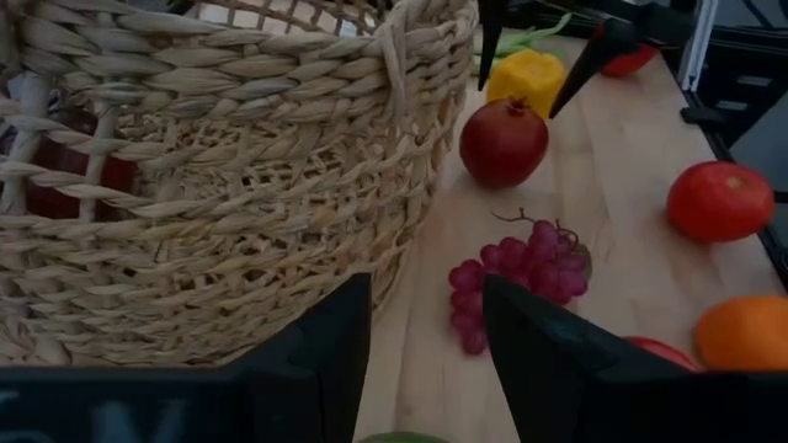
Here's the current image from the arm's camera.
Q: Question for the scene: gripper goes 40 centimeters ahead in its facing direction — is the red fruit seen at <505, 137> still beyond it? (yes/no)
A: no
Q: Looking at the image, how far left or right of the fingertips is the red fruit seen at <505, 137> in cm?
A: right by 8.6 centimeters
